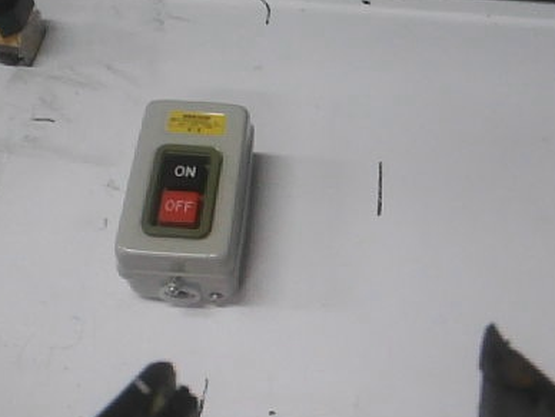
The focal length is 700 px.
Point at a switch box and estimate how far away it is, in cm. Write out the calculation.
Location: (179, 240)
Opposite edges: (173, 302), (195, 101)
Span in the image = √((195 − 173)² + (302 − 101)²) = 202 px
True span ≈ 10.5 cm
Depth = focal length × true span ÷ span in the image = 700 × 10.5 ÷ 202 = 36.4 cm
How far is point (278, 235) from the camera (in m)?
0.392
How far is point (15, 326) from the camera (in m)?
0.360
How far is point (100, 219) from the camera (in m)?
0.394
